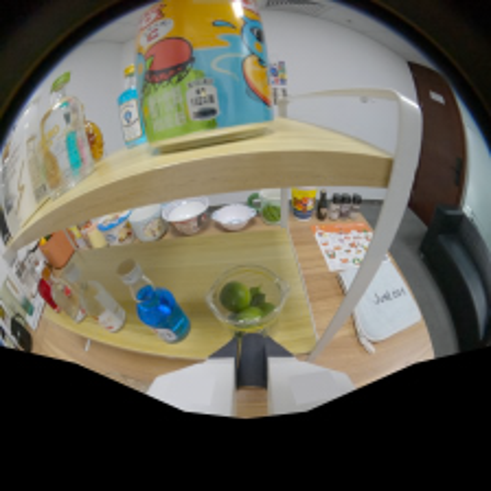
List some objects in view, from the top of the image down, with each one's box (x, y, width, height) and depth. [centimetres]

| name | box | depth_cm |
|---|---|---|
| clear glass bottle | [118, 66, 29, 83] | 12.4 |
| small spice jar | [329, 193, 13, 28] | 54.5 |
| small spice jar | [340, 193, 11, 26] | 55.4 |
| small spice jar | [351, 193, 11, 26] | 53.9 |
| white bowl | [162, 197, 46, 38] | 53.8 |
| white bowl | [213, 204, 43, 26] | 57.6 |
| clear glass bottle | [118, 259, 73, 85] | 14.0 |
| clear glass bottle | [64, 263, 61, 70] | 14.9 |

